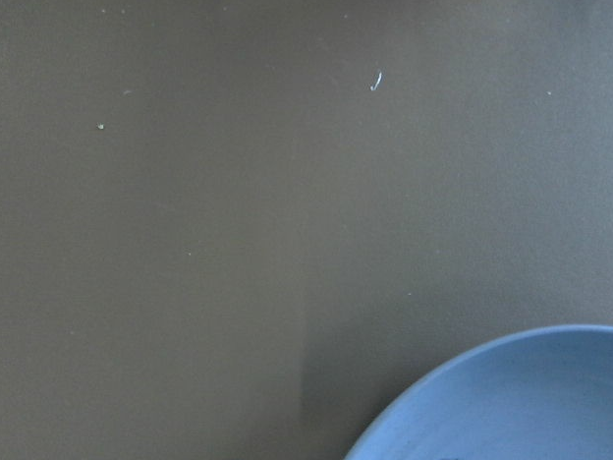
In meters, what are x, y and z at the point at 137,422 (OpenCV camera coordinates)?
(-0.067, 0.076, 0.179)

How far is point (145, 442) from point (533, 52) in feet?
0.802

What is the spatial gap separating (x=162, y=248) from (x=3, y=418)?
0.287 ft

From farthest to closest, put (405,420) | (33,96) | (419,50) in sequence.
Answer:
(419,50), (33,96), (405,420)

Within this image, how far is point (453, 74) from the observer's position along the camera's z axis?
21.3 centimetres

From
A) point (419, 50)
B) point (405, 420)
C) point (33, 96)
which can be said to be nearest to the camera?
point (405, 420)

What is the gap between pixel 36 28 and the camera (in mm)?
194

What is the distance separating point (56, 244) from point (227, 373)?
8.6 centimetres

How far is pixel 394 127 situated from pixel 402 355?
100 millimetres

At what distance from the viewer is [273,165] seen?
198mm

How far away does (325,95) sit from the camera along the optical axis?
0.205m

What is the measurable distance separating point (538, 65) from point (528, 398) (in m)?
0.153

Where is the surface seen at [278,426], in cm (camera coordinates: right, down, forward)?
(-1.1, 7.9, 18.5)

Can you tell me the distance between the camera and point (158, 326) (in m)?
0.184

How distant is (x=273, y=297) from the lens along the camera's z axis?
191 mm

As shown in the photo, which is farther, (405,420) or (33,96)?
(33,96)

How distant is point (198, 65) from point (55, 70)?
5.9 centimetres

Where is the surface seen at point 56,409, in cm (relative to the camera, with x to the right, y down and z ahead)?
(-9.7, 7.0, 17.6)

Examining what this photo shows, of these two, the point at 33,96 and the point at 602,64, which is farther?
the point at 602,64

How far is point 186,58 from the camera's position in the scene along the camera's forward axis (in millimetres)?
200

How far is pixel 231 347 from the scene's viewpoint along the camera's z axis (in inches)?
7.34

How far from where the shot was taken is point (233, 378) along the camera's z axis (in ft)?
0.607

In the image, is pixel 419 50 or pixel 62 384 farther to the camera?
pixel 419 50
